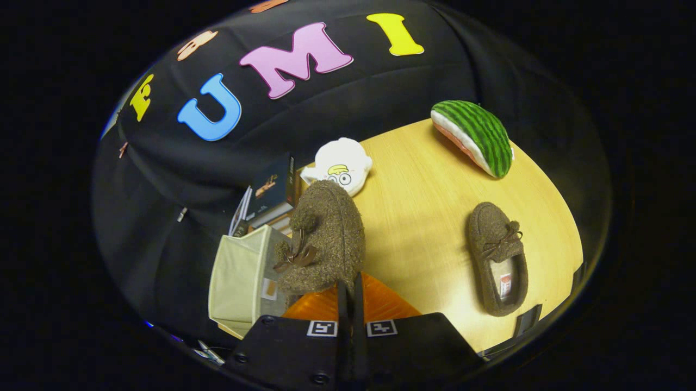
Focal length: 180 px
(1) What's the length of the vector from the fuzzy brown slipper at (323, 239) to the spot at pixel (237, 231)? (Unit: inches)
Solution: 20.4 in.
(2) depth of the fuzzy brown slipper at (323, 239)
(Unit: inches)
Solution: 5.6 in.
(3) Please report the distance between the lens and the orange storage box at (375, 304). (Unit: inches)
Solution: 3.5 in.
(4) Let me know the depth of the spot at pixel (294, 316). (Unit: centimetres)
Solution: 7.6 cm.
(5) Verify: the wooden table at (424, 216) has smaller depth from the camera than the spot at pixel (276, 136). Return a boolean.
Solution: True
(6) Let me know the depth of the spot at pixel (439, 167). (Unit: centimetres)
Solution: 41.9 cm.
